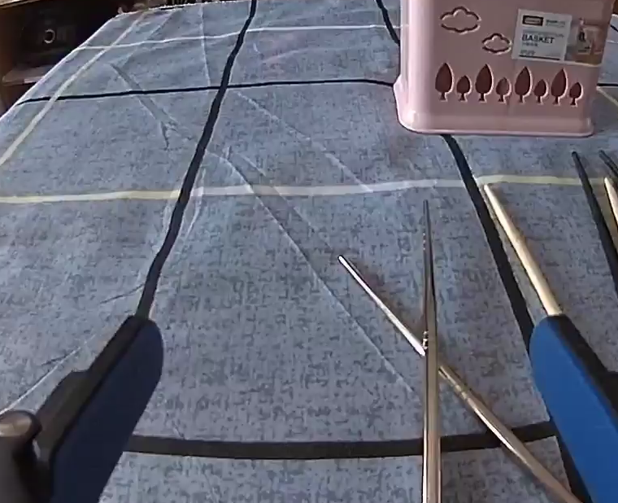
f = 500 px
Q: Order the surface at (526, 478) and the surface at (597, 392) by distance to the camera: which is closest?
A: The surface at (597, 392)
Q: From this vantage point, how far off is the surface at (605, 100)? (in inches)
A: 14.2 in
Q: Depth of the surface at (387, 392) from the viewer? (in inches)
A: 7.0 in
